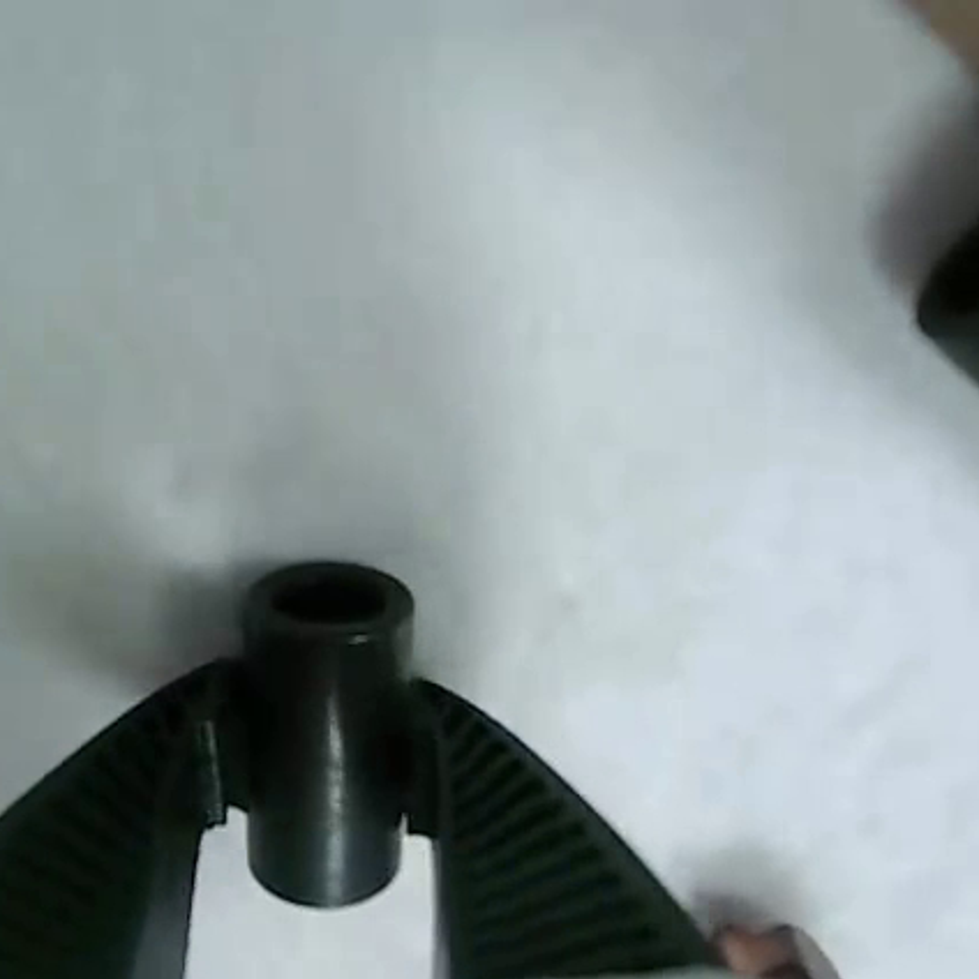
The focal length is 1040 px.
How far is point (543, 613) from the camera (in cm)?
15.4
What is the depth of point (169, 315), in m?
0.14
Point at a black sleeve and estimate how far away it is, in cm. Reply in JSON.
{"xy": [329, 740], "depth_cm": 12.5}
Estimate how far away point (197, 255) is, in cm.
13.3
